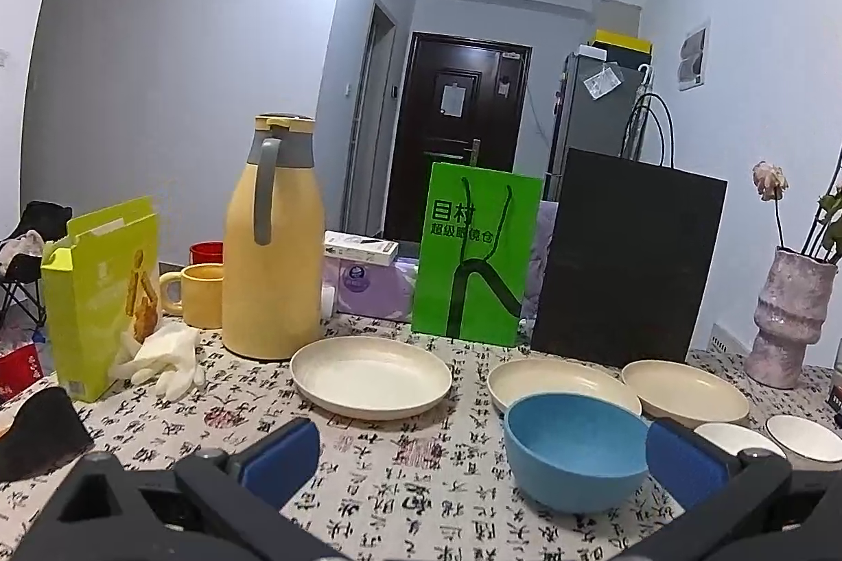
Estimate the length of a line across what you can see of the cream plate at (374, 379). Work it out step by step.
Real span ~ 20.6 cm
Edge pixels: (293, 378), (451, 378)
Span in pixels = 451 - 293 = 158 px
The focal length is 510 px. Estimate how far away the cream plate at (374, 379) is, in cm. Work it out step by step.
Distance from the camera = focal length * real span / span in pixels = 510 * 20.6 / 158 = 66.5 cm
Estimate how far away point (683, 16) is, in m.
2.618
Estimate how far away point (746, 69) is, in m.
1.807
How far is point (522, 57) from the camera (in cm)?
493.8
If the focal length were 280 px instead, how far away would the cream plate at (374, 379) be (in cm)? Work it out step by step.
Distance from the camera = focal length * real span / span in pixels = 280 * 20.6 / 158 = 36.5 cm
